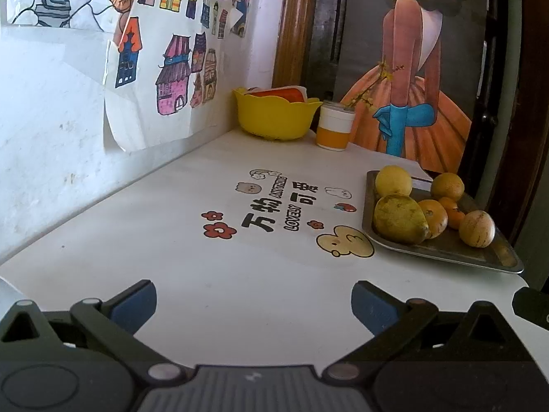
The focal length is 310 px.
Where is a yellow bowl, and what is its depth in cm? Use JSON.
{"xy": [270, 117], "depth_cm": 62.7}
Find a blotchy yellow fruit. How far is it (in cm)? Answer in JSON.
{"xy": [394, 180], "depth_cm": 39.8}
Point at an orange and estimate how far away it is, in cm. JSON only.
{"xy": [449, 186], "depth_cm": 41.2}
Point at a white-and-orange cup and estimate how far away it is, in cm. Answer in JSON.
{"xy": [334, 126], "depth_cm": 65.6}
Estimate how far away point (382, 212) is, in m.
0.295
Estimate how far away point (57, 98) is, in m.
0.208
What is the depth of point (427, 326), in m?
0.072
